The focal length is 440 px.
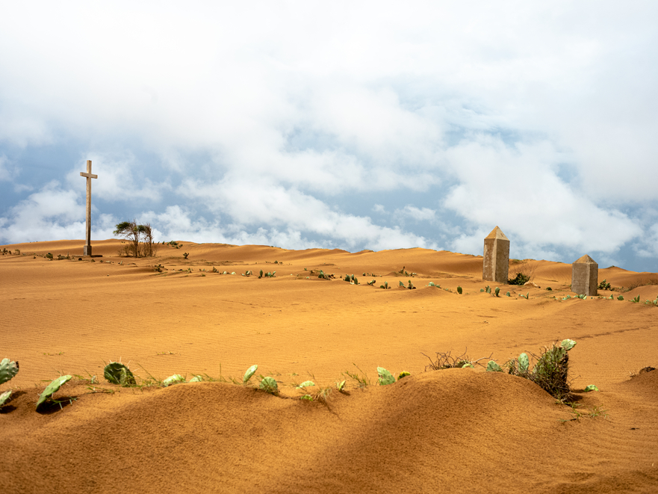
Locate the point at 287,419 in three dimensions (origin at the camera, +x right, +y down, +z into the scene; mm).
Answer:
(-230, 956, 2450)

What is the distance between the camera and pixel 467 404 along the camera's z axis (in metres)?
2.62

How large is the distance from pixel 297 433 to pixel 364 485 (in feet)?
1.55

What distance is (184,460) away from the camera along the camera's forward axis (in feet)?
6.94

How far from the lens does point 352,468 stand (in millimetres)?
2113

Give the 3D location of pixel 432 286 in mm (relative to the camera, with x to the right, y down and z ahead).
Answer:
(2455, 947, 10496)

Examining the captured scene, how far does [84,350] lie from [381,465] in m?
4.43

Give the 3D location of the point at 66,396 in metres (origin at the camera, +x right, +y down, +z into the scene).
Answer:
(-1.52, 0.87, 2.58)

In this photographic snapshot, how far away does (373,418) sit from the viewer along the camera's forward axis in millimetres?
2452

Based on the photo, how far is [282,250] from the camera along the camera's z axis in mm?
27221

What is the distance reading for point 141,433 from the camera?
224 cm

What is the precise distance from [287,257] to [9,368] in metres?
21.4

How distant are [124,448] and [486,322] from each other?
6219 mm

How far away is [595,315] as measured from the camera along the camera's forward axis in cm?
791

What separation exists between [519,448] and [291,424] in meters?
1.22

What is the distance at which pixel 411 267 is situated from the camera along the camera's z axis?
19303 mm

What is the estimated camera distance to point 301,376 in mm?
3932

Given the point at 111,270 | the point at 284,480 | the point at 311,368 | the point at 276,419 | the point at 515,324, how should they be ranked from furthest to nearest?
the point at 111,270 → the point at 515,324 → the point at 311,368 → the point at 276,419 → the point at 284,480

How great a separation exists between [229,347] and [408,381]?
3078 mm

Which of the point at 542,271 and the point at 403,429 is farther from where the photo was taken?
the point at 542,271

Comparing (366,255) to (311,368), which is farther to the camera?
(366,255)

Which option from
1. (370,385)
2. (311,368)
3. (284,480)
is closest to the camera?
(284,480)

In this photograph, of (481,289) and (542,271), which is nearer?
(481,289)
